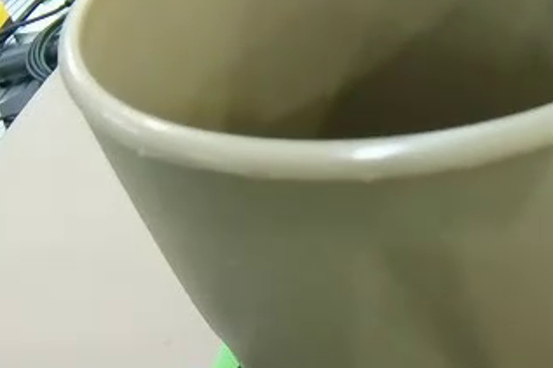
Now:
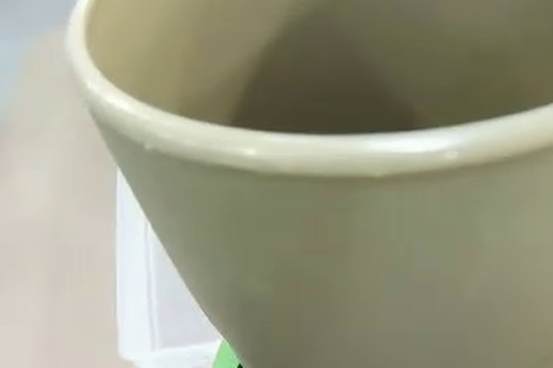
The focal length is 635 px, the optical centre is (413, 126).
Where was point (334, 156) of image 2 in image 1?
moved
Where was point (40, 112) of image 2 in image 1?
out of view
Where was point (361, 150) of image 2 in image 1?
moved
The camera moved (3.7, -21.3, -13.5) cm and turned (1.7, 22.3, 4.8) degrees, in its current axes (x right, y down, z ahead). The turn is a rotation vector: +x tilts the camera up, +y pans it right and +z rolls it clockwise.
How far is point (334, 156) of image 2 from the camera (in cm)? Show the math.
In image 1: it moved, so can't triangulate
Depth by eye ≈ 6.0 cm
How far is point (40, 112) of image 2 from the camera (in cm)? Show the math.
In image 1: out of view, so can't triangulate
Depth by eye ≈ 69.7 cm
